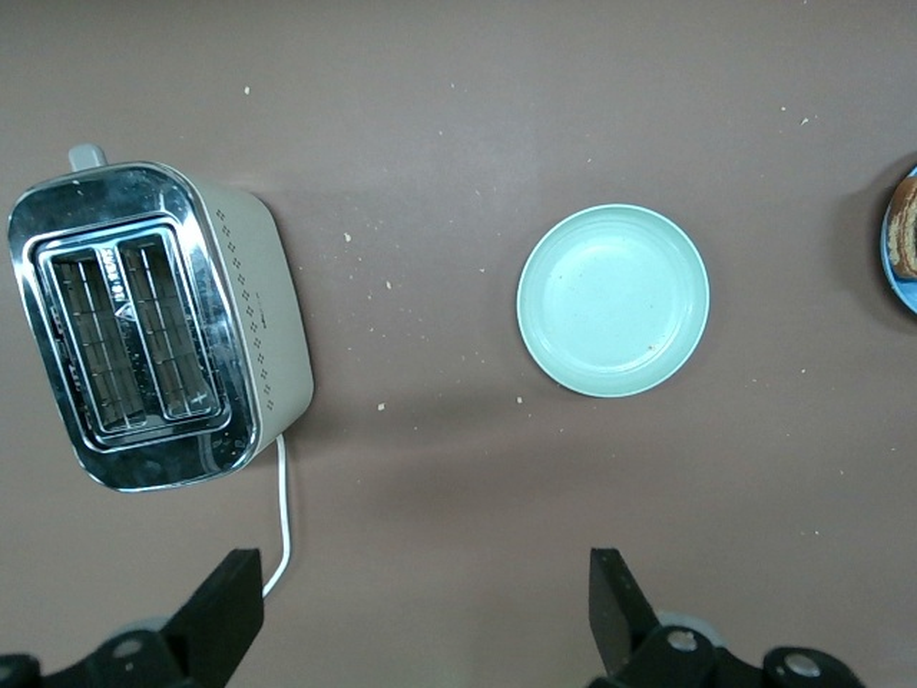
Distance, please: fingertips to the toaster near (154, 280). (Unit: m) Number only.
0.379

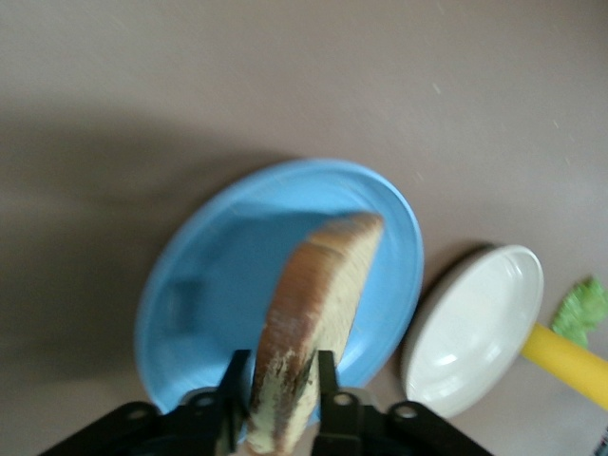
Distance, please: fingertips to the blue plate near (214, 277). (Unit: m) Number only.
0.076

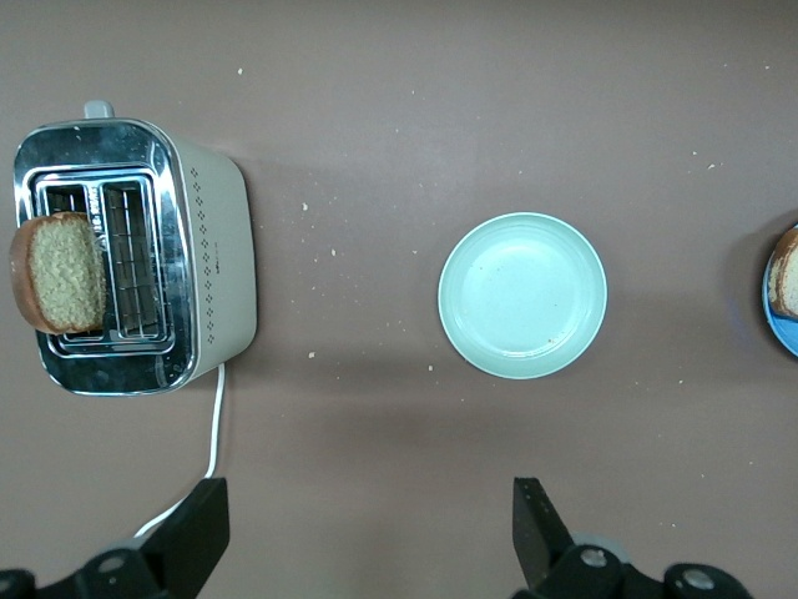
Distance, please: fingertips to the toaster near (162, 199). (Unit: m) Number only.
0.356

